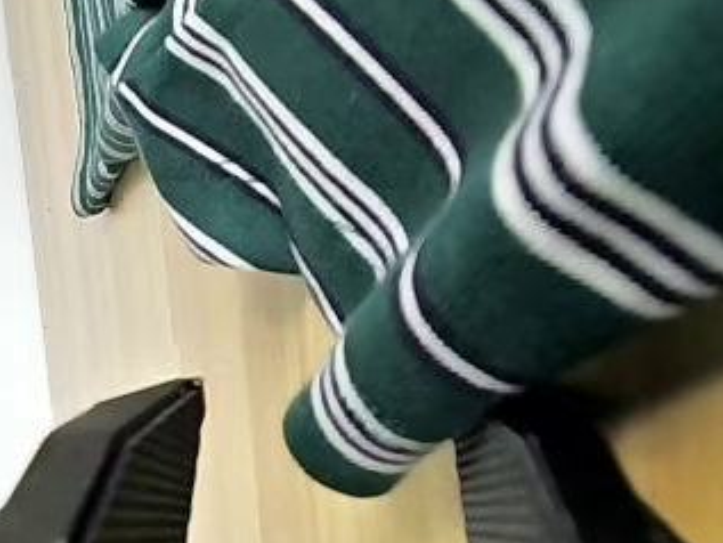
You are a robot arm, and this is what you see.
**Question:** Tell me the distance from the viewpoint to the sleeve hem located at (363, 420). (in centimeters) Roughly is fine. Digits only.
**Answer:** 8

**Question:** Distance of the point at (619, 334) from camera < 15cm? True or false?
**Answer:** true

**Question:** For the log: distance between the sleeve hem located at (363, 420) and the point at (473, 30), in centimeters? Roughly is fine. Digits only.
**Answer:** 5

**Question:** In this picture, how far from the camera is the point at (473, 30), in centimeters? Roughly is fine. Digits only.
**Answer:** 8

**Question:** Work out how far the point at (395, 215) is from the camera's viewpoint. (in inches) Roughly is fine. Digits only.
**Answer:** 4

